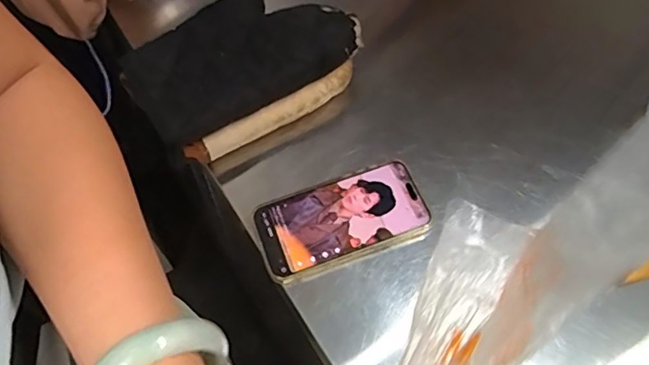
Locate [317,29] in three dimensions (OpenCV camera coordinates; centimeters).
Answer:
(-0.7, -15.5, 52.5)

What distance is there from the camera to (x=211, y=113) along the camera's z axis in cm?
49.1

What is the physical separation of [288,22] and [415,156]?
0.190m

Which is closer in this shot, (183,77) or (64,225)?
(64,225)

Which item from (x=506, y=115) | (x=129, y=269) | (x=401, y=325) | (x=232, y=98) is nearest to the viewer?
(x=129, y=269)

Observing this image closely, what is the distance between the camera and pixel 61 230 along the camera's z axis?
22.6 centimetres

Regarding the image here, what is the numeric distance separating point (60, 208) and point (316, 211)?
0.928 ft

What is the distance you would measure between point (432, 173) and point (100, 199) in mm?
359

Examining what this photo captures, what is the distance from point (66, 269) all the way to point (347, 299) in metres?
0.286

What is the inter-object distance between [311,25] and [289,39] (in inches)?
1.08

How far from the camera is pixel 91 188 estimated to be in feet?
0.788

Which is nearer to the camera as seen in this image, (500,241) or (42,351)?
(500,241)

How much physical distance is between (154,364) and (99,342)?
1.00 inches

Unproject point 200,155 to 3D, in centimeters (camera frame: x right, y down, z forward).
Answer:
(-12.2, -2.6, 50.5)

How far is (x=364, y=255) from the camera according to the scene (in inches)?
18.61

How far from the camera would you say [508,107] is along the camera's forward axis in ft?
1.899

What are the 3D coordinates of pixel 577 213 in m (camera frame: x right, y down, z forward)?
(0.066, 0.008, 0.134)

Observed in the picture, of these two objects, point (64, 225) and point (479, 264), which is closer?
point (479, 264)

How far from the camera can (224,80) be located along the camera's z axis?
1.645 feet

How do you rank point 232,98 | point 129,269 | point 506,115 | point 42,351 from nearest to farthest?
point 129,269 < point 42,351 < point 232,98 < point 506,115

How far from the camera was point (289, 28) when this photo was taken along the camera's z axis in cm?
52.7

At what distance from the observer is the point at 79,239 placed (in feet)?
0.737

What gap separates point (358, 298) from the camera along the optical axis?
18.26 inches
